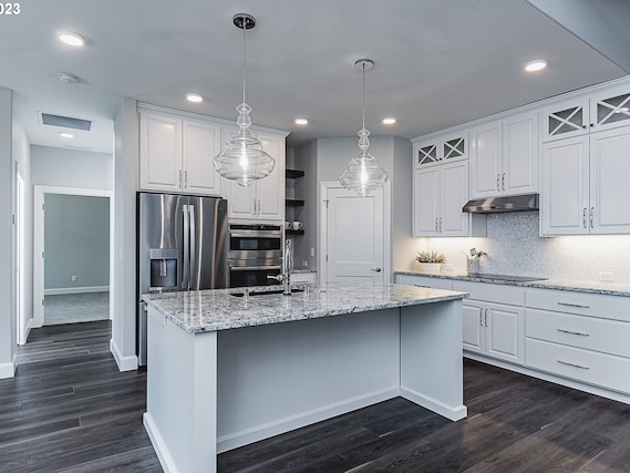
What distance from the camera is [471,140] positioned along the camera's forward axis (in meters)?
4.53

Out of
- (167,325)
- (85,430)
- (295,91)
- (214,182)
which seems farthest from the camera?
(214,182)

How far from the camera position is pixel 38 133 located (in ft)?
17.2

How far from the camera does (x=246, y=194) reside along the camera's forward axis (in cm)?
468

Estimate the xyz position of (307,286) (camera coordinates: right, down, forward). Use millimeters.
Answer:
(-61, 401, 3186)

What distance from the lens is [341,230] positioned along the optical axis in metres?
5.21

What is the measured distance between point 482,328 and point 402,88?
2.52 metres

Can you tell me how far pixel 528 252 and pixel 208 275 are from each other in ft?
11.3

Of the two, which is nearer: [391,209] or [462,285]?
[462,285]

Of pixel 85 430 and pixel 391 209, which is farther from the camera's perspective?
pixel 391 209

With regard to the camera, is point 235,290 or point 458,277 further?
point 458,277

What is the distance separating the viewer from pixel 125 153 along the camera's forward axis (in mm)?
3951

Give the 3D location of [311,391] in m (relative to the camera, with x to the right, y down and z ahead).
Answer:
(-0.02, 1.07, 2.73)

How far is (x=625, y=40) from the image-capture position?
307cm

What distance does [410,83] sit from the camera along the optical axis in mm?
3416

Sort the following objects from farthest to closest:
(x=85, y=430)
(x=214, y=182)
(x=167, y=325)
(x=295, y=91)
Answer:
(x=214, y=182) > (x=295, y=91) > (x=85, y=430) > (x=167, y=325)

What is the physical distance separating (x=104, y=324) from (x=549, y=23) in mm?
6508

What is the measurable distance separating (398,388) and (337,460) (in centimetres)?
105

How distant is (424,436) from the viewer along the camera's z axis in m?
2.54

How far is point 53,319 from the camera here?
6416 millimetres

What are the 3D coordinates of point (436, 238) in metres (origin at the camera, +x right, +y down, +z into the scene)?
(1.63, 0.03, 5.26)

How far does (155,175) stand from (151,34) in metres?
1.73

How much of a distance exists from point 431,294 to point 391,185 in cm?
257
